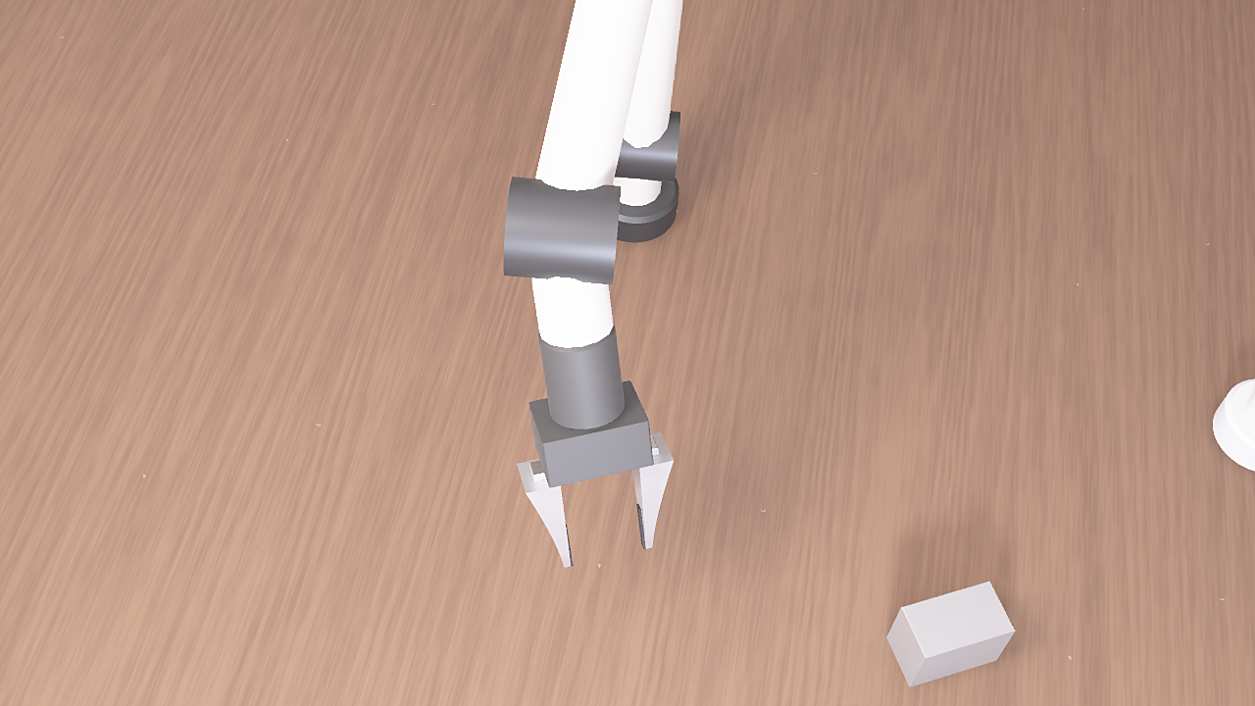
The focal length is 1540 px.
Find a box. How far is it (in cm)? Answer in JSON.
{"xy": [950, 633], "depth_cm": 113.5}
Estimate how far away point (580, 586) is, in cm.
120.0
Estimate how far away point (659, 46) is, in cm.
122.6
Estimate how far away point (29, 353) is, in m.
1.29
